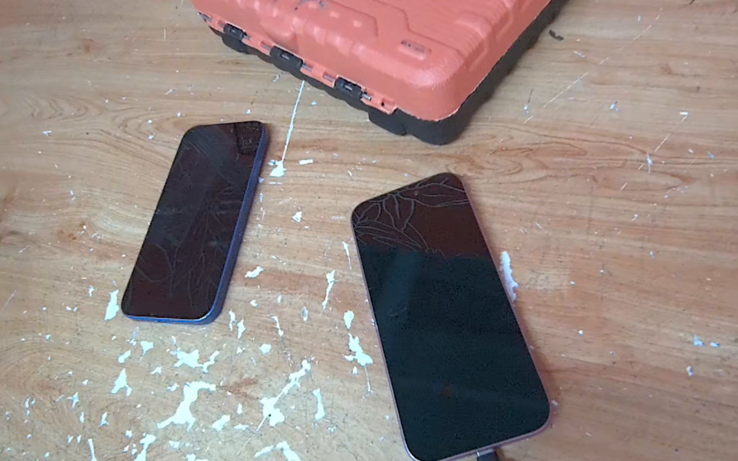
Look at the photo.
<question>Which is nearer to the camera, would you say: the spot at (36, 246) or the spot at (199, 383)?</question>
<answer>The spot at (199, 383)</answer>
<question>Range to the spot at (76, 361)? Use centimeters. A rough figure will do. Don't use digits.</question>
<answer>Twenty-nine centimetres</answer>
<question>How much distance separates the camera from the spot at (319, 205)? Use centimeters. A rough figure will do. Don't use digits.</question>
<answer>Thirty-one centimetres</answer>
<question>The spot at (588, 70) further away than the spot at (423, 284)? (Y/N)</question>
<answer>Y</answer>
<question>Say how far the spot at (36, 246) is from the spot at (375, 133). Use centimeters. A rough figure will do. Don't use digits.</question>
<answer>Twenty-seven centimetres</answer>
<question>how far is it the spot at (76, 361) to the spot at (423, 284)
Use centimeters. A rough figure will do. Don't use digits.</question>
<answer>Twenty-three centimetres</answer>
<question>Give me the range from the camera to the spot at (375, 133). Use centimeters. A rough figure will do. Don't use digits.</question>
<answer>Thirty-three centimetres</answer>
